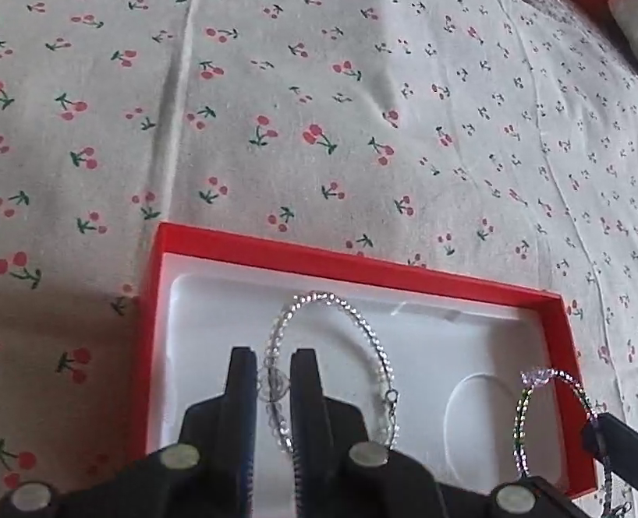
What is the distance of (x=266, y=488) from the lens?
0.418 feet

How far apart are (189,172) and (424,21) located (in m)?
0.24

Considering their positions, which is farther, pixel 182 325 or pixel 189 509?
pixel 182 325

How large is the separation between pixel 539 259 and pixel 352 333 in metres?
0.18

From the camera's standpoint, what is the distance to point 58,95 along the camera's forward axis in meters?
0.18

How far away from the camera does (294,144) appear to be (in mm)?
226

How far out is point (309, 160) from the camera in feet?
0.75

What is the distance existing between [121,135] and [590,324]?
30.6 cm

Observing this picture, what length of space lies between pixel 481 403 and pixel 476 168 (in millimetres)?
172

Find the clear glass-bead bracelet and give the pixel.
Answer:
(352,333)

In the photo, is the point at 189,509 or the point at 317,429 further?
the point at 317,429

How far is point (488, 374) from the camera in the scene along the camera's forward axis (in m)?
0.19

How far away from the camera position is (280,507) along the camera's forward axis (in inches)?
4.97

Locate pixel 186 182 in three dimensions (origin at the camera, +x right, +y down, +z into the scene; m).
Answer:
(-0.056, -0.033, 0.197)

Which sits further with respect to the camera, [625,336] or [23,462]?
[625,336]

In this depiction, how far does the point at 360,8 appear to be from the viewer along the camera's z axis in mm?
293

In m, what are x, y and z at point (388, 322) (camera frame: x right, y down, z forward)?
(0.025, 0.023, 0.172)

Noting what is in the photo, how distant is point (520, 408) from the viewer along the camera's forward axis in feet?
0.60
